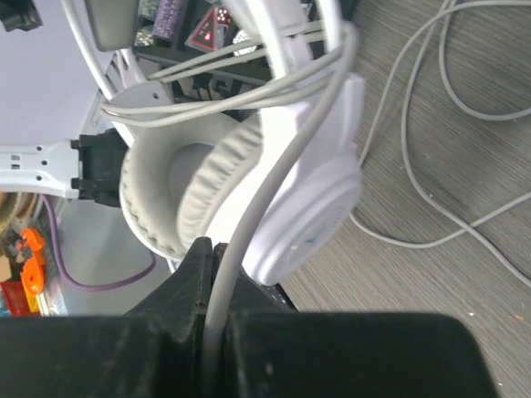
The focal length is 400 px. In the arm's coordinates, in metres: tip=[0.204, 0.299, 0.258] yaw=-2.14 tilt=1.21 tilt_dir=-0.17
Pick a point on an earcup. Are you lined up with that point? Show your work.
Earcup: pixel (229, 163)
Spot straight below the gripper: (276, 251)
Offset right in the picture ≈ -0.009 m
Offset up in the picture ≈ 0.038 m
Picture right, in the arm's axes = (cos(yaw), sin(yaw)) = (cos(-2.14), sin(-2.14)) = (-0.539, -0.842)
Picture up, in the arm's axes = (-sin(yaw), cos(yaw)) = (0.842, -0.539)
Move = offset right × picture right + offset up × picture up = -0.009 × (-0.539, -0.842) + 0.038 × (0.842, -0.539) = (0.037, -0.013) m
Goal = tip + move = (0.204, 0.299) + (0.037, -0.013) = (0.241, 0.286) m
Length of the move = √(0.037² + (-0.013)²) = 0.039 m
Lined up (within 0.02 m)? 0.039 ≥ 0.02, so no
